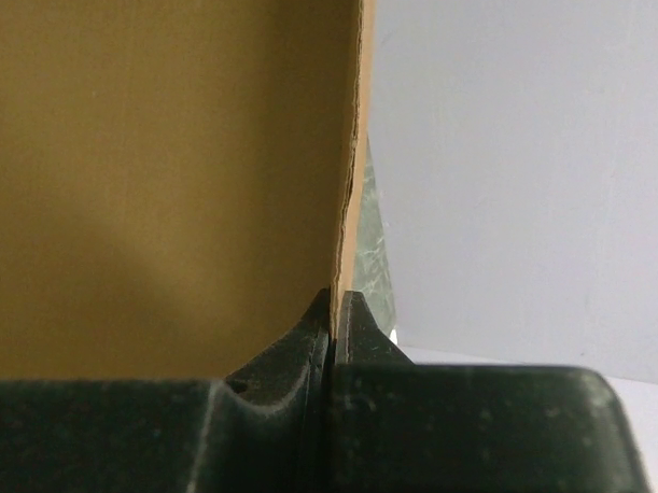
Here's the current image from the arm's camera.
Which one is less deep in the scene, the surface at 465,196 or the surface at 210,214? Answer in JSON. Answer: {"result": "surface at 210,214"}
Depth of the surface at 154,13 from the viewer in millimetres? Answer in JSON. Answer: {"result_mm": 177}
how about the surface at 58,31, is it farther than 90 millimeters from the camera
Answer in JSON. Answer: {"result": true}
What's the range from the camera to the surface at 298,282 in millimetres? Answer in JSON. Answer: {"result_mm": 169}
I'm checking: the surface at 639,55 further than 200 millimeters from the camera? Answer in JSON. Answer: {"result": true}
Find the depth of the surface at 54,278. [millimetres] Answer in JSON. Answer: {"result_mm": 191}
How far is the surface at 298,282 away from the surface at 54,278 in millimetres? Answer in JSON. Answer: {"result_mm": 100}
